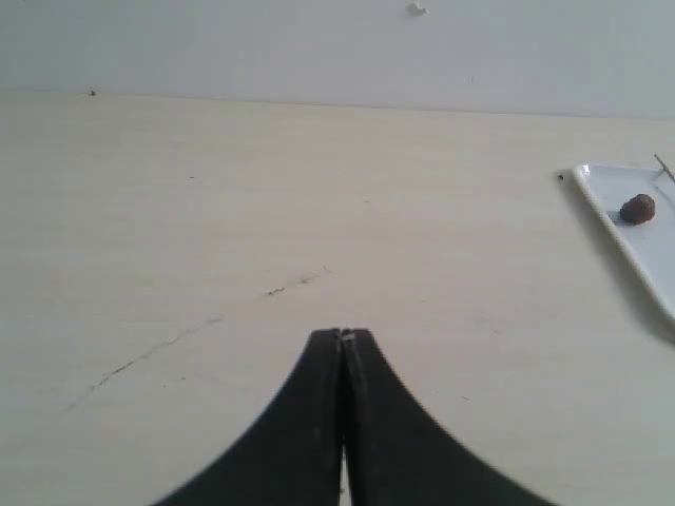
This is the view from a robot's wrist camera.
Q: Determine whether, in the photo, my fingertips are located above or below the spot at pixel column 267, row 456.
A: The fingertips appear above the spot at pixel column 267, row 456 in the photo.
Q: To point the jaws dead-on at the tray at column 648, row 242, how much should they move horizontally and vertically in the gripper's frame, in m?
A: Move the gripper 0.273 meters right and 0.101 meters down.
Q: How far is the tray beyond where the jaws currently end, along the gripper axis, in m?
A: Still 0.328 meters.
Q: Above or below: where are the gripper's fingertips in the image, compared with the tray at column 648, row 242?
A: In the image, the gripper's fingertips are below the tray at column 648, row 242.
